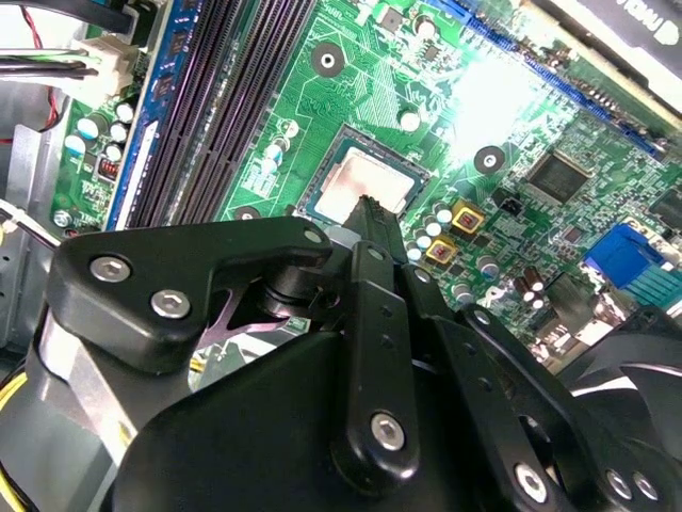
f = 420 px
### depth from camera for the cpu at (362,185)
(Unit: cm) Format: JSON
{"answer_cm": 17.4}

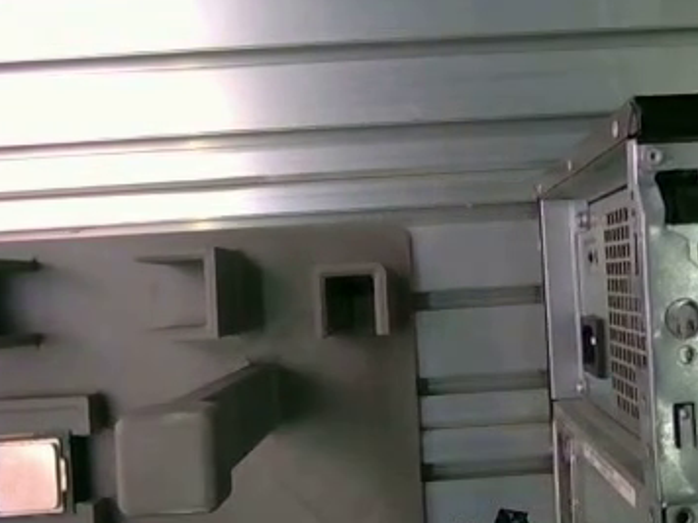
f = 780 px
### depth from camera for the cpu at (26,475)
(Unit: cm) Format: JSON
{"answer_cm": 35.9}

